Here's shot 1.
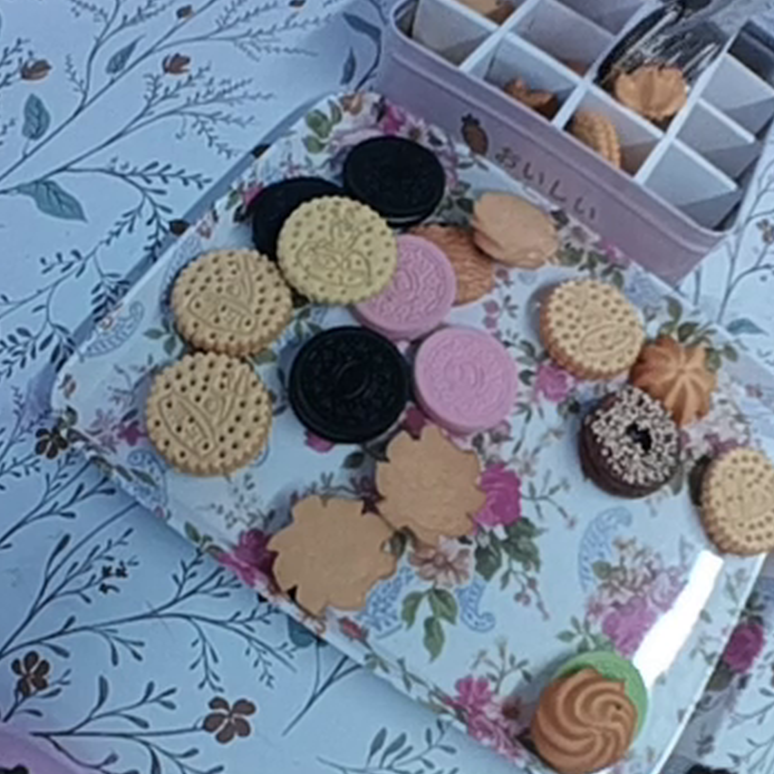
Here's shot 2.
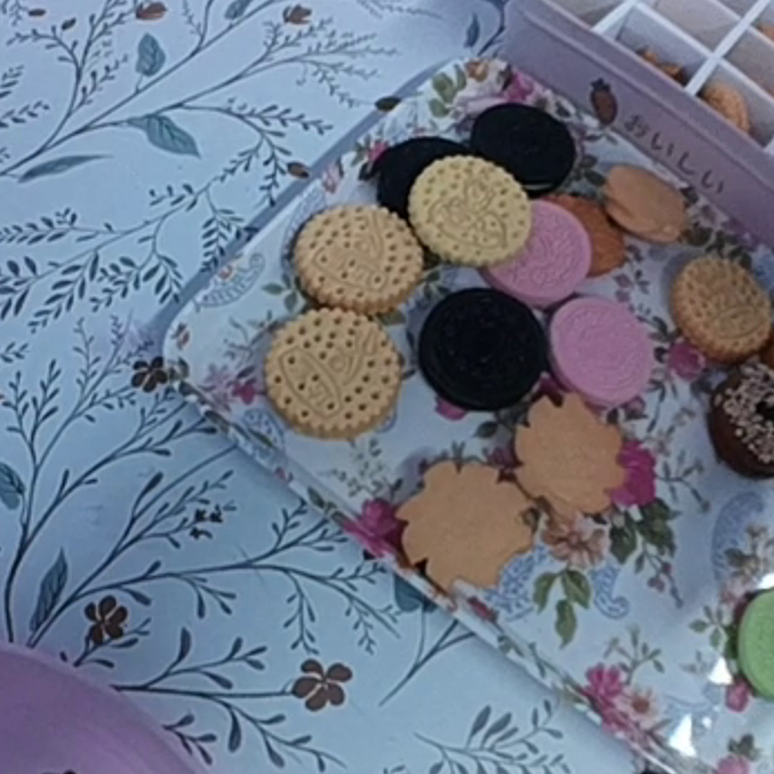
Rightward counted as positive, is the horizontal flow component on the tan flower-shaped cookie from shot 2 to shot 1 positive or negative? Negative
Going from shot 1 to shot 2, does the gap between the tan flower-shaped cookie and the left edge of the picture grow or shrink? Grow
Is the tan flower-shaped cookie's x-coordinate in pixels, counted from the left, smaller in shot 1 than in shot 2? Yes
